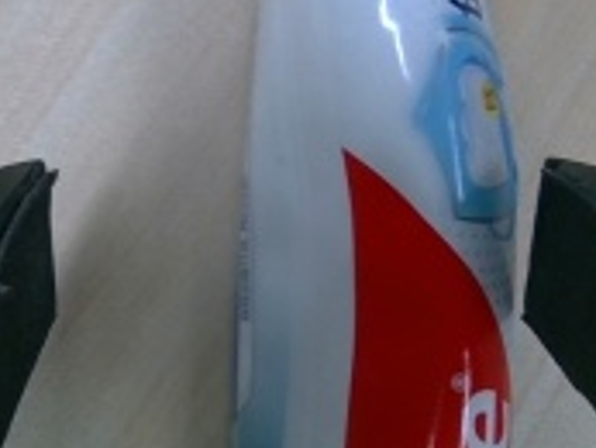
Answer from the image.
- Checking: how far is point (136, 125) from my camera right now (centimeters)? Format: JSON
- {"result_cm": 13.5}
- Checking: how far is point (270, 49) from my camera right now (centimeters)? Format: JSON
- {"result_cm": 11.3}
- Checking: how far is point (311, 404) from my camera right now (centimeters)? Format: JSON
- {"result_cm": 11.0}
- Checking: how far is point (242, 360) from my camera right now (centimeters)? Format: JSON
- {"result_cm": 12.5}
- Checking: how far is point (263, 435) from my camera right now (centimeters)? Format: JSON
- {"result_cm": 11.8}
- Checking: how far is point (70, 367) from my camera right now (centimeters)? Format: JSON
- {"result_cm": 13.4}
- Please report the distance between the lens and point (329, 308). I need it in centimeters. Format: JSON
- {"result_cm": 10.8}
